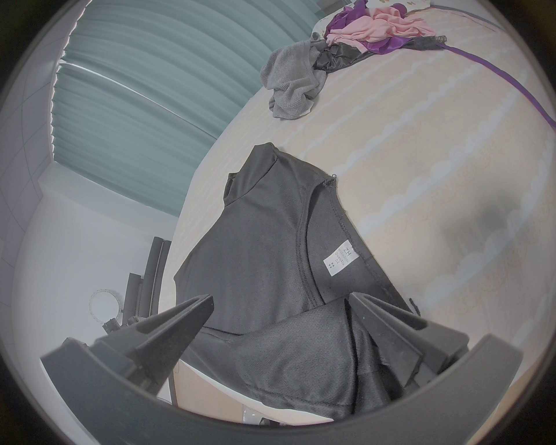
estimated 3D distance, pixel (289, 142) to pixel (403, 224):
24 cm
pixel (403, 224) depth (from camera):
10 cm
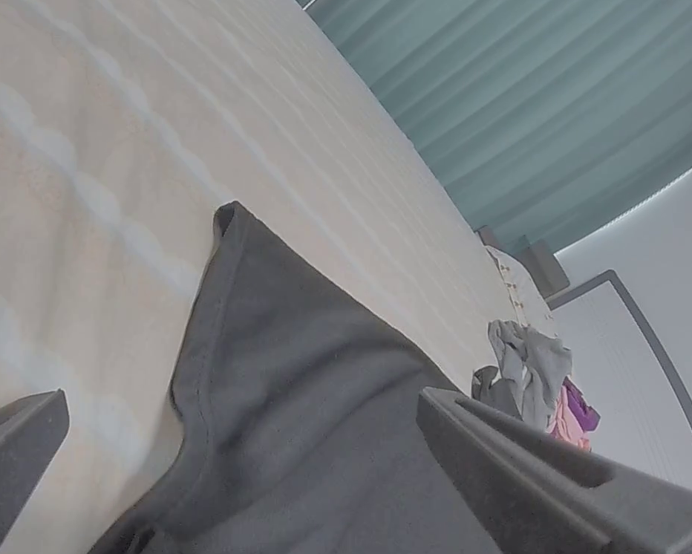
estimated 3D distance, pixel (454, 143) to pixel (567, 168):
62 cm
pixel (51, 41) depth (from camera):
14 cm
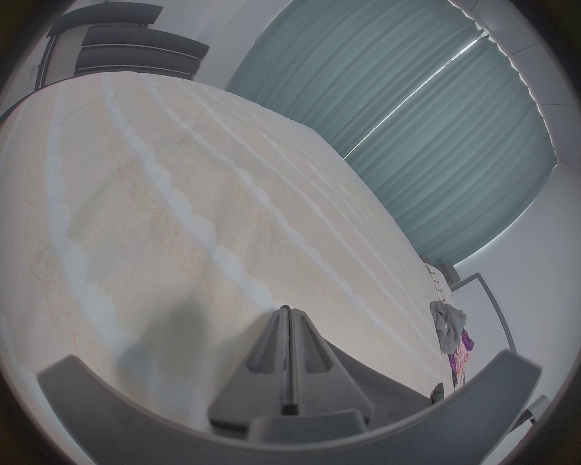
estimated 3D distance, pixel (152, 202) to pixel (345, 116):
166 cm
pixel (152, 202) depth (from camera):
8 cm
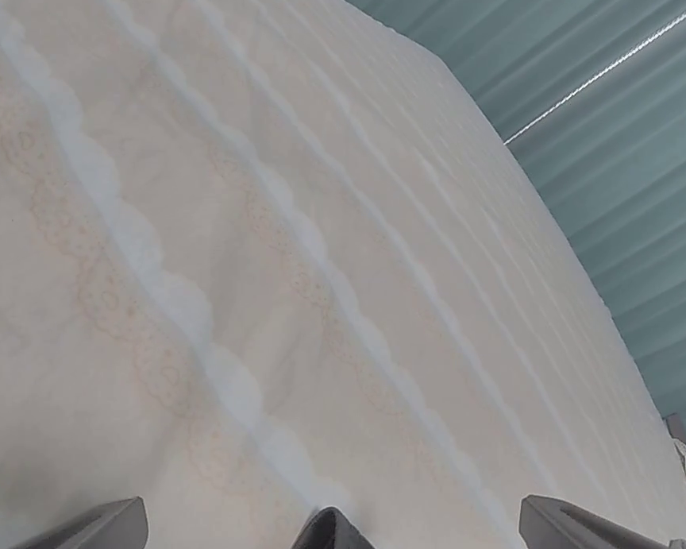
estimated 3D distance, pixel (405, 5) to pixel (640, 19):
88 cm
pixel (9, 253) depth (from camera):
9 cm
